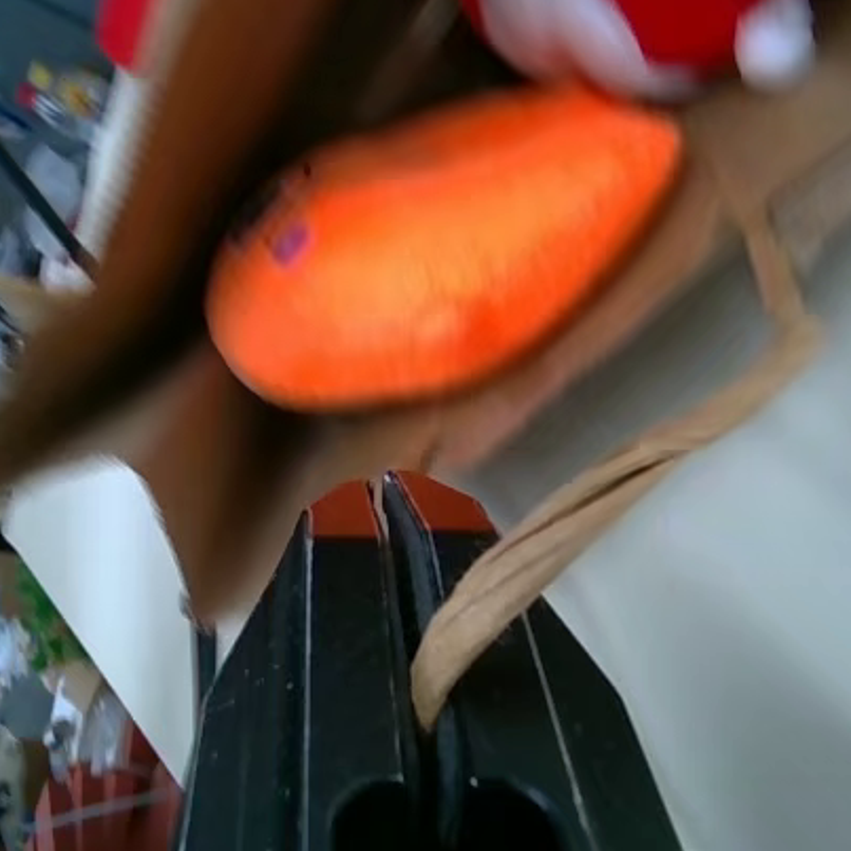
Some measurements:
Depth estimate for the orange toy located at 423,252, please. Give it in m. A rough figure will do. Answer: 0.16 m
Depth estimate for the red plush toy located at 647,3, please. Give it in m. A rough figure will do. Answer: 0.15 m
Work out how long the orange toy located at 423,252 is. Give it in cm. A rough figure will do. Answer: 10 cm
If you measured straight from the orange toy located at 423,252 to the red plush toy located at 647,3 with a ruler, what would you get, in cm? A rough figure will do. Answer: 6 cm
